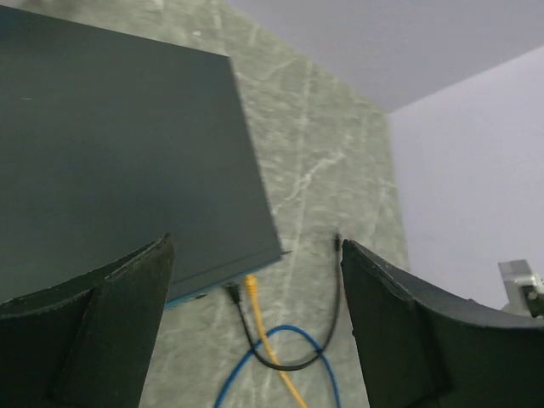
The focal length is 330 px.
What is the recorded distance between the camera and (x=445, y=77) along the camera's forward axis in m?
0.79

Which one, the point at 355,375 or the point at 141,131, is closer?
the point at 141,131

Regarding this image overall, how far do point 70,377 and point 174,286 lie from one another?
265 mm

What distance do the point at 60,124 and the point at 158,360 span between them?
0.819 ft

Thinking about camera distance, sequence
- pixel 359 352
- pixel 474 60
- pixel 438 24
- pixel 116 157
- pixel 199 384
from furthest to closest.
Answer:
pixel 474 60 > pixel 438 24 > pixel 199 384 > pixel 116 157 > pixel 359 352

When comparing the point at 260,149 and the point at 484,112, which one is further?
the point at 484,112

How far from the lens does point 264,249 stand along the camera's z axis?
42.8 cm

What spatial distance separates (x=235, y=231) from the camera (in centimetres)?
40.1

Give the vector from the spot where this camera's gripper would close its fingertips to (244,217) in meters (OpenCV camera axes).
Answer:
(-0.027, -0.004, 0.267)

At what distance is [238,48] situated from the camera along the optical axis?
1.781ft

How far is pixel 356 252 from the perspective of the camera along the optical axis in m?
0.13

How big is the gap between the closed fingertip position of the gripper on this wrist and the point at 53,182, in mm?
221

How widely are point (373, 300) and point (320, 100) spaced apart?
25.08 inches

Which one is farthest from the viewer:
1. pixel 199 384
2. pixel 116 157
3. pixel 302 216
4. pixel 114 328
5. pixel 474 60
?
pixel 474 60

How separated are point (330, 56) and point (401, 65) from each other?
0.571 feet

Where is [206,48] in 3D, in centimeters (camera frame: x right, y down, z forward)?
(-9.5, -23.5, 49.3)

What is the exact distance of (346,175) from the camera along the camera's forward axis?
697mm

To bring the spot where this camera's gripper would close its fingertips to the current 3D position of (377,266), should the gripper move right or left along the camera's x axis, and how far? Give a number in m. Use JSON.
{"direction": "right", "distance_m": 0.041}

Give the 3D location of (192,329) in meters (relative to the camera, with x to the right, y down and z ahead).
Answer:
(-0.090, 0.142, 0.381)

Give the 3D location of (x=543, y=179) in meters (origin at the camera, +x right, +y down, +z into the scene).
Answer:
(0.553, -0.054, 0.667)

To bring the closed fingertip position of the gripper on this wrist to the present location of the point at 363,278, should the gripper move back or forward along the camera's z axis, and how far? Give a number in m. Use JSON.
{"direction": "back", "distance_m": 0.033}

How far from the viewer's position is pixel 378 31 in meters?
0.64

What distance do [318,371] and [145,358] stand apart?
455 millimetres

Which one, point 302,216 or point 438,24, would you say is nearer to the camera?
point 302,216

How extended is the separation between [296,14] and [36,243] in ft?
1.79

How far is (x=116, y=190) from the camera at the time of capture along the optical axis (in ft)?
1.02

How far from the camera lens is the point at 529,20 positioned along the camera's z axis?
2.074ft
